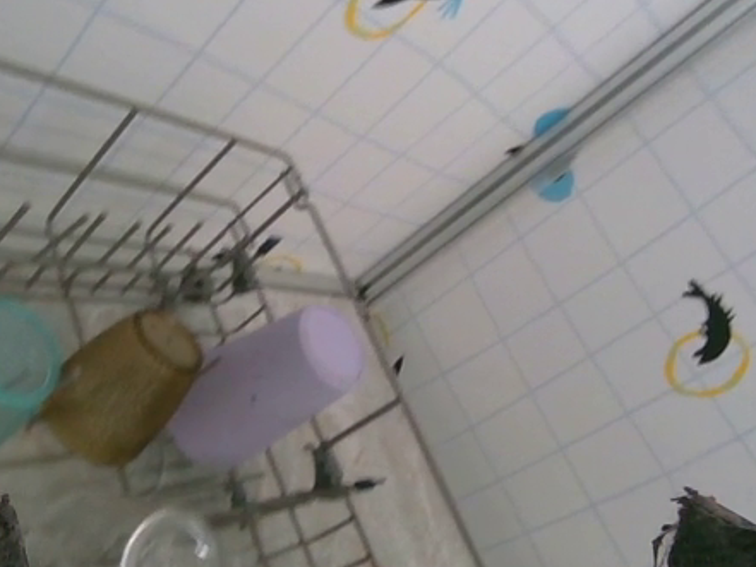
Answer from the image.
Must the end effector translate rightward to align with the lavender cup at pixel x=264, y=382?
Nope.

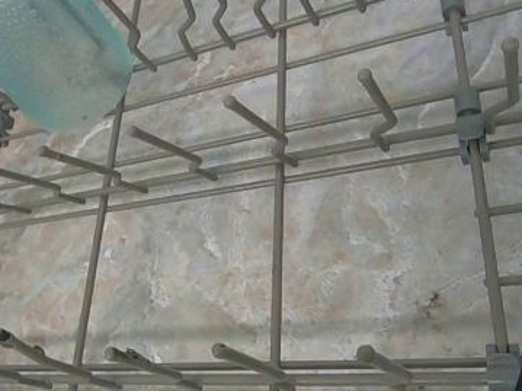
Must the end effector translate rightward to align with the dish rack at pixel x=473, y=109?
Yep.

